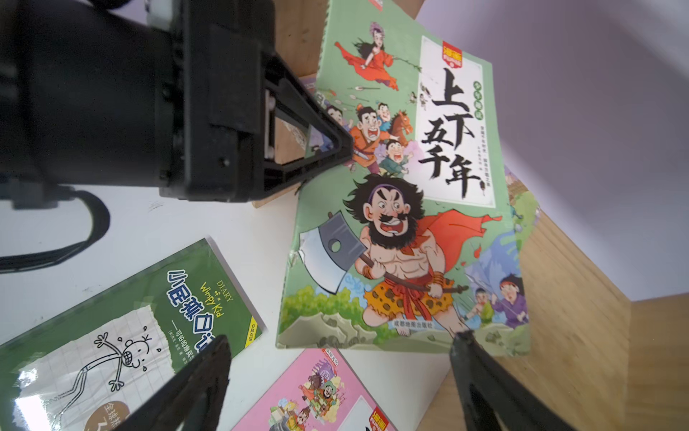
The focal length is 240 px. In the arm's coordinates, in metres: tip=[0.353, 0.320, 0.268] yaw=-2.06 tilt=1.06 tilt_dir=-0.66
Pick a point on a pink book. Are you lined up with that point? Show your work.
Pink book: at (317, 398)
Going straight down, the gripper lands at: (279, 368)
Gap right in the image ~ 0.050 m
Gap up in the image ~ -0.029 m
Image right, in the arm's axes = (cos(yaw), sin(yaw)) = (cos(-2.06), sin(-2.06)) = (-0.470, -0.883)
Image up, in the arm's axes = (-sin(yaw), cos(yaw)) = (0.883, -0.470)
Move = gap right * image right + gap up * image up = 0.050 * (-0.470, -0.883) + (-0.029) * (0.883, -0.470) = (-0.049, -0.031) m
Goal = tip + move = (0.353, 0.320) + (-0.049, -0.031) = (0.304, 0.289) m
Length of the move = sqrt((-0.049)**2 + (-0.031)**2) = 0.058 m
Lined up (within 0.02 m)? 0.058 >= 0.02, so no
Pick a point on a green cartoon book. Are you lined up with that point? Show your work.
Green cartoon book: at (403, 265)
Going straight down, the gripper lands at: (279, 368)
Gap right in the image ~ 0.056 m
Gap up in the image ~ 0.051 m
Image right, in the arm's axes = (cos(yaw), sin(yaw)) = (cos(-2.06), sin(-2.06)) = (-0.470, -0.883)
Image up, in the arm's axes = (-sin(yaw), cos(yaw)) = (0.883, -0.470)
Move = gap right * image right + gap up * image up = 0.056 * (-0.470, -0.883) + 0.051 * (0.883, -0.470) = (0.019, -0.073) m
Goal = tip + move = (0.353, 0.320) + (0.019, -0.073) = (0.372, 0.247) m
Length of the move = sqrt(0.019**2 + (-0.073)**2) = 0.075 m
Lined up (within 0.02 m)? 0.075 >= 0.02, so no
